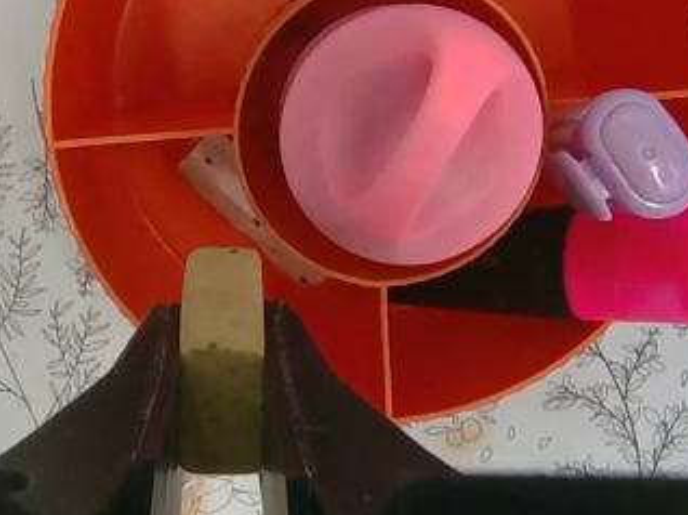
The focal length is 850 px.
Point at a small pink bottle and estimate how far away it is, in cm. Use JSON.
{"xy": [407, 135], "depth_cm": 12.4}
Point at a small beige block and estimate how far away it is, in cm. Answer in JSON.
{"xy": [221, 355], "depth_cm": 12.0}
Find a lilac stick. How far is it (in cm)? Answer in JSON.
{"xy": [630, 154], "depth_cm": 14.0}
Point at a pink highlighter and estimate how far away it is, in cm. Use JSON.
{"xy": [650, 262], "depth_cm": 17.4}
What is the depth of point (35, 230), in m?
0.30
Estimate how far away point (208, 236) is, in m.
0.27
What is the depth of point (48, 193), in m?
0.29
